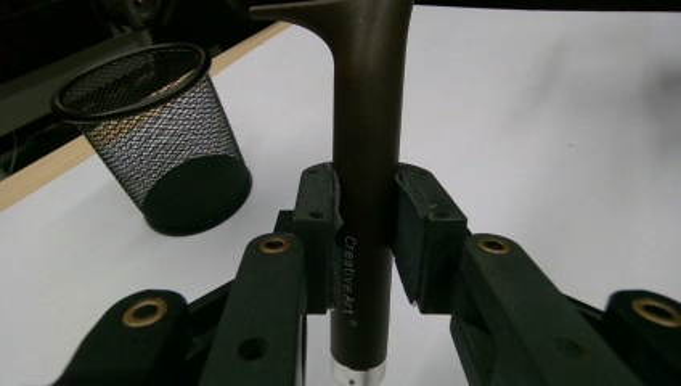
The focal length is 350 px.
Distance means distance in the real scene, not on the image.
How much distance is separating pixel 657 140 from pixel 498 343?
0.953 feet

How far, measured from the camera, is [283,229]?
3.50 inches

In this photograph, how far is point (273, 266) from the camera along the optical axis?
66 mm

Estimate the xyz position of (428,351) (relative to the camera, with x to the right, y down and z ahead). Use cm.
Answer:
(4.2, 7.6, 16.7)

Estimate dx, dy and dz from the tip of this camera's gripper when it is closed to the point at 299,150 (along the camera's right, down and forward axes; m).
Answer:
(-0.045, -0.038, 0.183)

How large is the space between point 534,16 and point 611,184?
12.43 inches

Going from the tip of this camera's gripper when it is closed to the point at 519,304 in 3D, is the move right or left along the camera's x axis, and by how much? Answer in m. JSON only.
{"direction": "right", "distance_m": 0.019}

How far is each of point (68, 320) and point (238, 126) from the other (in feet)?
0.658

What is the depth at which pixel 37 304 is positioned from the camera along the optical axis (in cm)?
21.3

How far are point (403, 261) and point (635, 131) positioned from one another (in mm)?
276

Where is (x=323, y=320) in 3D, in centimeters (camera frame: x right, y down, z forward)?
(-0.9, 6.8, 18.5)

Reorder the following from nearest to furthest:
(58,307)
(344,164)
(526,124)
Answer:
(344,164), (58,307), (526,124)

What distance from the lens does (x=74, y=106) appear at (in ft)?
0.636

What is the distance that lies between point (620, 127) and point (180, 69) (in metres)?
0.324

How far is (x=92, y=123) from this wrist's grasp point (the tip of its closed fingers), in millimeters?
152

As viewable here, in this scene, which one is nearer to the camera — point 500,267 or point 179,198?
point 500,267

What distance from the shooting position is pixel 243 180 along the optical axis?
0.839 feet

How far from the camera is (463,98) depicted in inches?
12.72

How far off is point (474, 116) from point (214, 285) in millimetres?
244

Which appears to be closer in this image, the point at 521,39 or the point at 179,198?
the point at 179,198

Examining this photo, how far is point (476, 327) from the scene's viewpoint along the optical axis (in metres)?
0.070

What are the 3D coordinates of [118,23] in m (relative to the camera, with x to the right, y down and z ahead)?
(-1.051, -0.801, 1.631)

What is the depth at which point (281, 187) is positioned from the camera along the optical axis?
0.264 m

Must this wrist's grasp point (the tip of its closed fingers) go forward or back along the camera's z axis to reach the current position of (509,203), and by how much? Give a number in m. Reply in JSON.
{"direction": "forward", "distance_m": 0.115}

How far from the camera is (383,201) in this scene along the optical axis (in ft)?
0.318

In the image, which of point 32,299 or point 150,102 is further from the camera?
point 32,299

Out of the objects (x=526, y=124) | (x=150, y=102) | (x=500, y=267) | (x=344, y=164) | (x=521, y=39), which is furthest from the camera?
(x=521, y=39)
